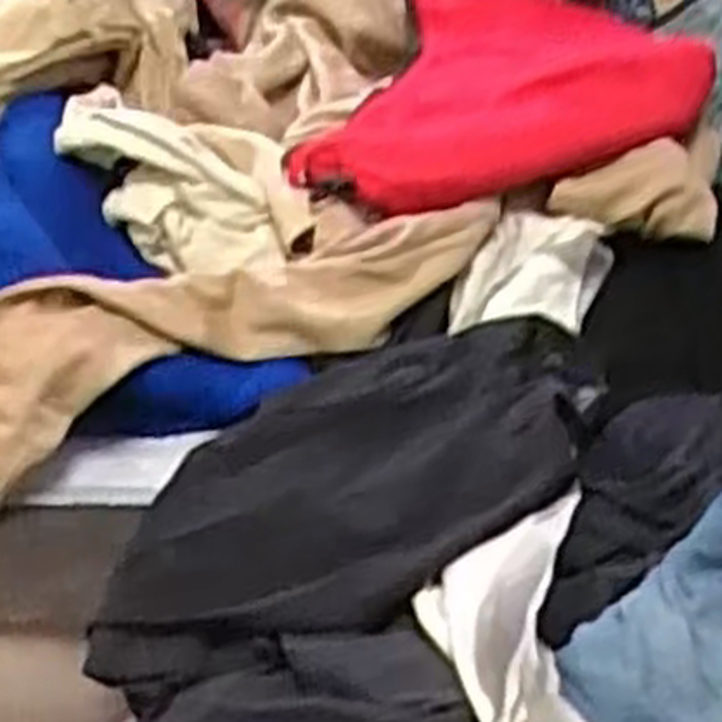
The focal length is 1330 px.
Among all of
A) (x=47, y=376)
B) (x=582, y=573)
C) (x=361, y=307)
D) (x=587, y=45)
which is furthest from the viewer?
(x=587, y=45)

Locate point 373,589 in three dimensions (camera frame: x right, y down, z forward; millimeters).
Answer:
(7, 125, 727)

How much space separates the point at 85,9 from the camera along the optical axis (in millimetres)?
1055

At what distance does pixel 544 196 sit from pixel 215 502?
35.4 centimetres

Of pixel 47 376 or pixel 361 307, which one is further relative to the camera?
pixel 361 307

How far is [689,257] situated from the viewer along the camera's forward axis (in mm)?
930

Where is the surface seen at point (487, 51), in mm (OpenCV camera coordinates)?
(105, -258, 1107)

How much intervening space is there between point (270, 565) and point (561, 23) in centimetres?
57.7

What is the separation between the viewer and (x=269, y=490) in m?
0.758

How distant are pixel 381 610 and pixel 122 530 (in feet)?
0.566

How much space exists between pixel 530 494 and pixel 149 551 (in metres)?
0.220

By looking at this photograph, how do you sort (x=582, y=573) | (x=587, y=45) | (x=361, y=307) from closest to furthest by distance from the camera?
(x=582, y=573)
(x=361, y=307)
(x=587, y=45)

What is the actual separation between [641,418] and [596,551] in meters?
0.130

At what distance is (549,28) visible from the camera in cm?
109.5

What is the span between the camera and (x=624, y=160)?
0.947m

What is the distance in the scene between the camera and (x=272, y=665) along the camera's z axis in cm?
71.2

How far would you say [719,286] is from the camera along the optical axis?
892 millimetres

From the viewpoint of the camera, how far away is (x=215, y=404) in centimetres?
82.7

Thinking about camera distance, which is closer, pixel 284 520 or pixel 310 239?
pixel 284 520

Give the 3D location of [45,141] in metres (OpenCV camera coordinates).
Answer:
(-0.238, -0.166, 0.997)

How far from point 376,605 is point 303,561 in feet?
0.163

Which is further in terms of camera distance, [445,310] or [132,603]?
[445,310]

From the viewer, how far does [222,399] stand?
0.831 metres
